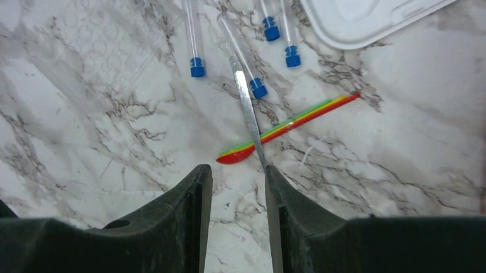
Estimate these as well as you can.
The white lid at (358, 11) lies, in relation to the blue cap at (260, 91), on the right side of it in the image.
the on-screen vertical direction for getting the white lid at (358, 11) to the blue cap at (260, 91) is down
